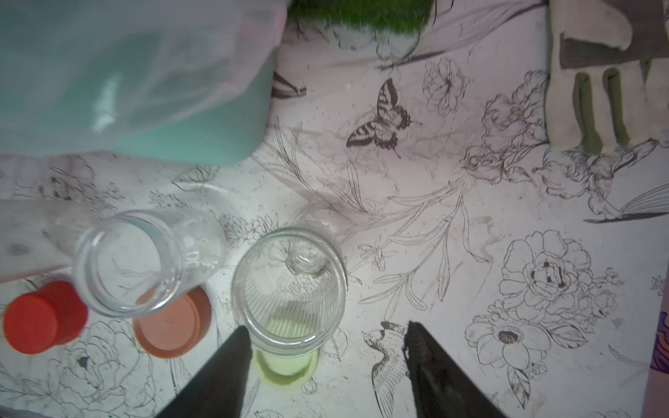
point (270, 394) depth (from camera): 11.3 inches
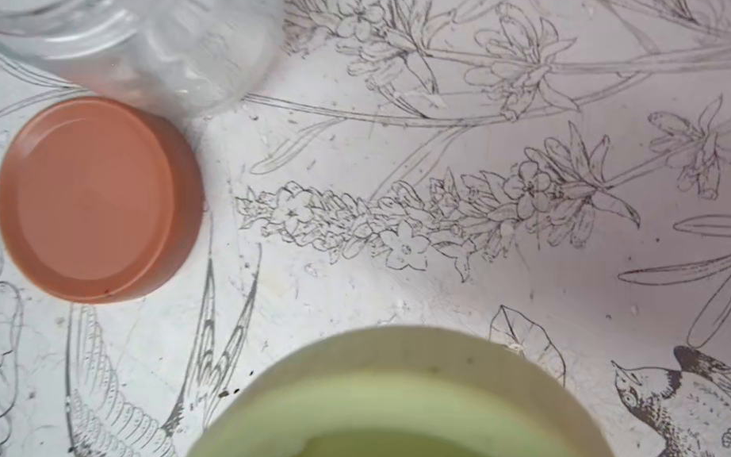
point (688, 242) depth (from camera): 8.4 inches
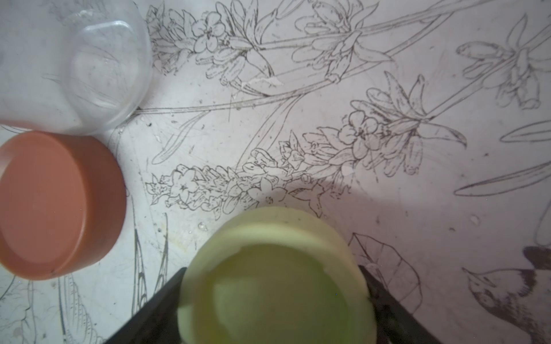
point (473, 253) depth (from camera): 3.5 inches
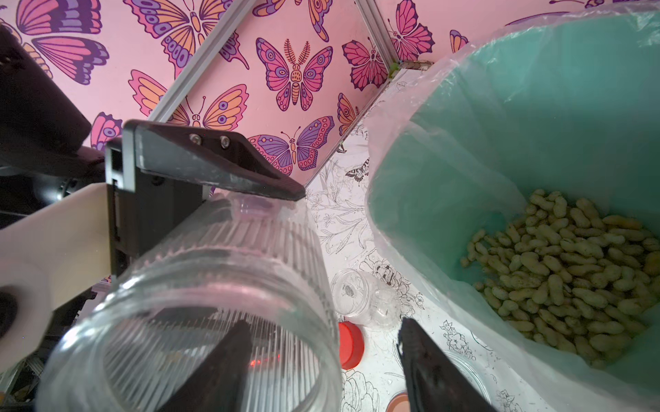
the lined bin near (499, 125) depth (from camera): 9.9 inches
